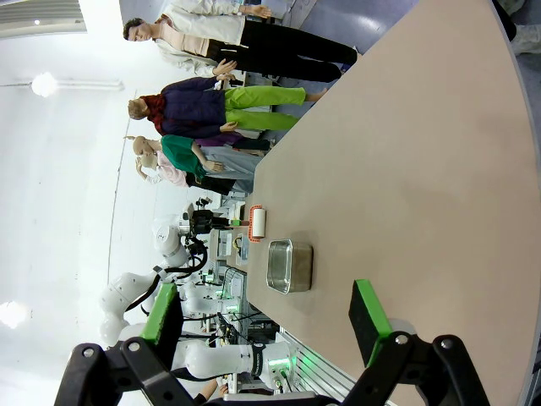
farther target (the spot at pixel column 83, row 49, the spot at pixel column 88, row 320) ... The spot at pixel column 88, row 320.
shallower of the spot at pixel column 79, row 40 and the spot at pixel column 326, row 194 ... The spot at pixel column 326, row 194.
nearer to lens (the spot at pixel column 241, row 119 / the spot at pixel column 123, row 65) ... The spot at pixel column 241, row 119.
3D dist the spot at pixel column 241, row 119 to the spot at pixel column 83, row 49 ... 2.7 metres.
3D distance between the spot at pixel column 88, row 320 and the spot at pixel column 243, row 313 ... 3.2 metres.
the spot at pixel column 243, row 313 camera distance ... 2.1 metres.
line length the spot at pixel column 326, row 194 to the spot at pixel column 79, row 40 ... 4.2 metres.
